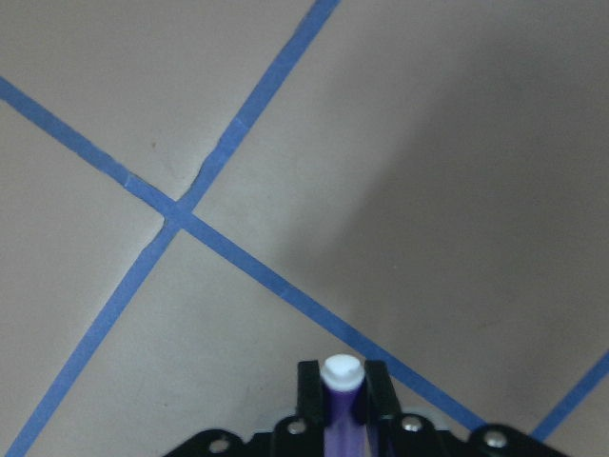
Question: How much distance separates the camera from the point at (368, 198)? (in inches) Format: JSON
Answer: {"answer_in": 9}

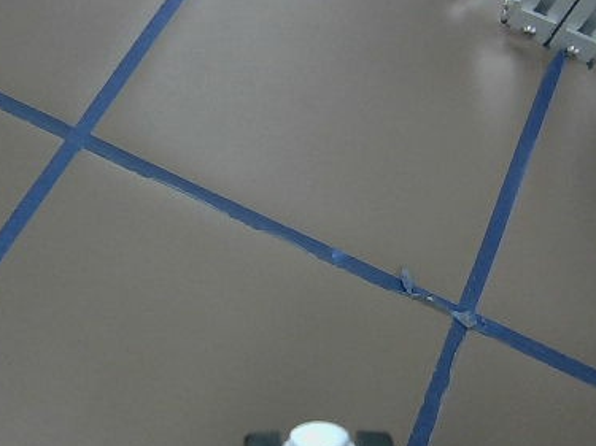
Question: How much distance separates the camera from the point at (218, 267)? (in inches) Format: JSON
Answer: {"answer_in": 16}

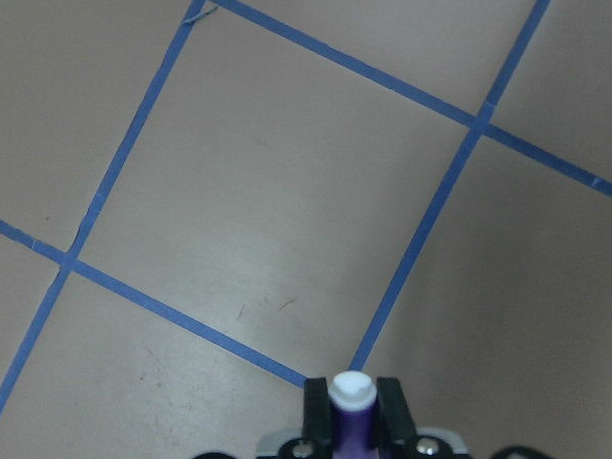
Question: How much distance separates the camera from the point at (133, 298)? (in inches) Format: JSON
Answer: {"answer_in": 15}

